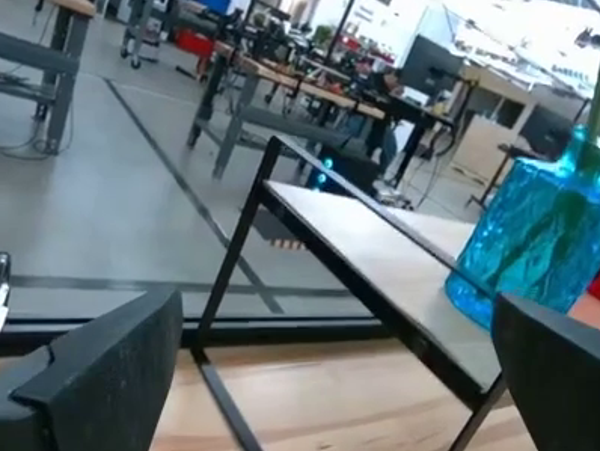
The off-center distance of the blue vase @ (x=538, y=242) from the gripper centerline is eleven centimetres right.
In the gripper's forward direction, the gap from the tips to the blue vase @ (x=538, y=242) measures thirteen centimetres.
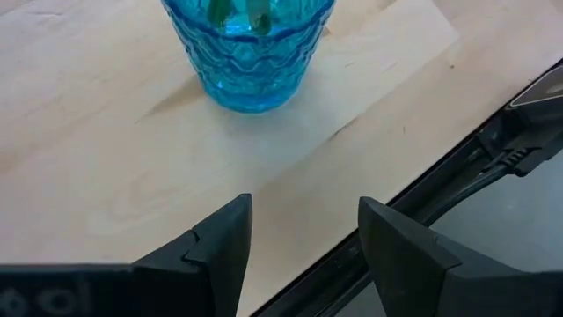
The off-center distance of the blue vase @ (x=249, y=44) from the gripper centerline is two centimetres left.
